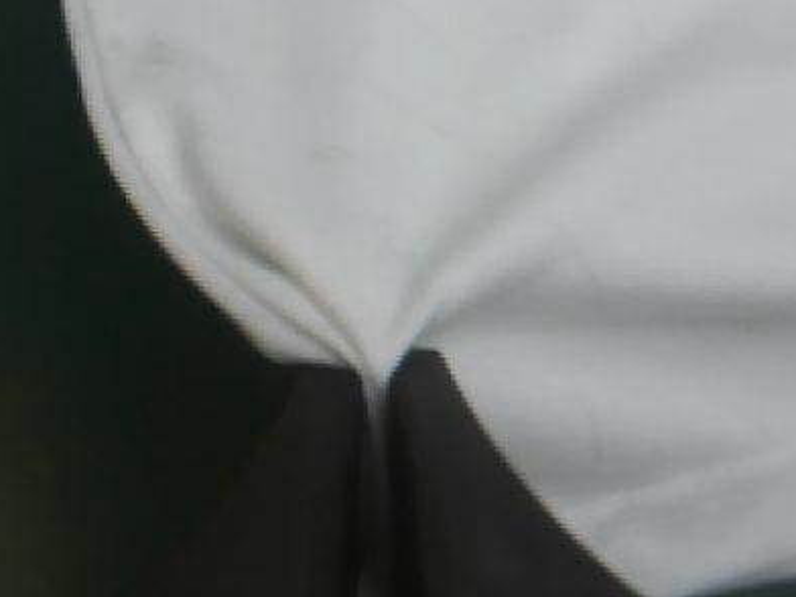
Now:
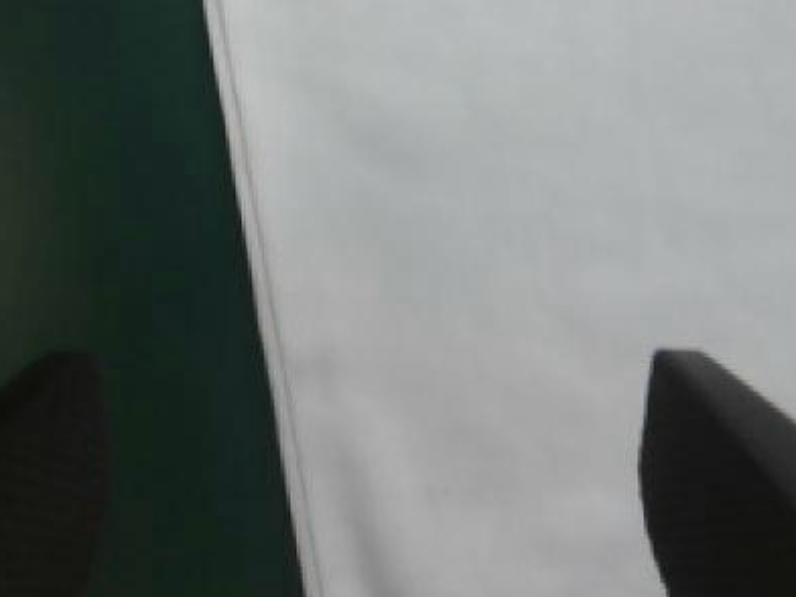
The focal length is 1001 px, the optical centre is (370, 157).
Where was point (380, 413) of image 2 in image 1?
out of view
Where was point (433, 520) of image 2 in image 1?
out of view
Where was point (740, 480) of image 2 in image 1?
on the gripper
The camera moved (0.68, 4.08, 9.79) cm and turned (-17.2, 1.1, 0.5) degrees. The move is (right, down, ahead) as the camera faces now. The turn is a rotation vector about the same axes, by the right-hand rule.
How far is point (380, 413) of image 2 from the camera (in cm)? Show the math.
Match in image 1: out of view, so can't triangulate
Estimated depth ≈ 22.3 cm
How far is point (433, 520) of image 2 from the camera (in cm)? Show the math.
Match in image 1: out of view, so can't triangulate
Estimated depth ≈ 22.7 cm
